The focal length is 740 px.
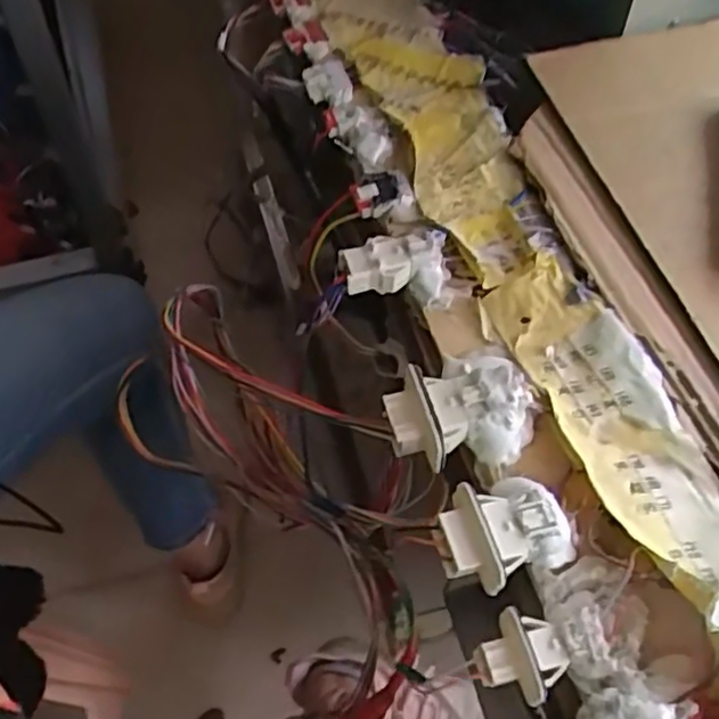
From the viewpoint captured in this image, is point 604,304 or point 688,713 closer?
point 688,713

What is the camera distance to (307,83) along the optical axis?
1.485ft

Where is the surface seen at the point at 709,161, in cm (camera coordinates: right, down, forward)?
(18.9, -10.7, 39.8)

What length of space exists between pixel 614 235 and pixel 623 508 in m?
0.154

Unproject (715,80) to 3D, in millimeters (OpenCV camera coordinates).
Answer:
(217, -170, 449)

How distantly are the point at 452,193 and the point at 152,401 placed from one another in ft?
1.606

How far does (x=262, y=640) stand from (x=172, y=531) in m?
0.235

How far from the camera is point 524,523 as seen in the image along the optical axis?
0.283 meters

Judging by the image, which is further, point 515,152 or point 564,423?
point 515,152

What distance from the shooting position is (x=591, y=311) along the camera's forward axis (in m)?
0.349

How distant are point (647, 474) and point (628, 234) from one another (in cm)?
13.8

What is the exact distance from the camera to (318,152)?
462 mm

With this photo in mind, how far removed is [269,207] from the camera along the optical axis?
1.136m

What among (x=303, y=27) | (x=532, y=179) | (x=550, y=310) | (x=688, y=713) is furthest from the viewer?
(x=303, y=27)

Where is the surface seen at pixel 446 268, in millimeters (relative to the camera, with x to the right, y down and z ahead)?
(42, -45, 361)

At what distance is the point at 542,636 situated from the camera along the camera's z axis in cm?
26.5

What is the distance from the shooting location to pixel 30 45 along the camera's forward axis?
68.5 cm

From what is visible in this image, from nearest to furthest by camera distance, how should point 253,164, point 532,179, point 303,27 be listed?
1. point 532,179
2. point 303,27
3. point 253,164

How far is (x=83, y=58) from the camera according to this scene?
1.275m

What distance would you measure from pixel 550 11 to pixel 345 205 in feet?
0.919

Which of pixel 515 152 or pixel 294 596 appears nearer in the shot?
pixel 515 152

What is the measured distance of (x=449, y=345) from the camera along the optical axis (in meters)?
0.346

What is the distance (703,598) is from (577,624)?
0.148 ft
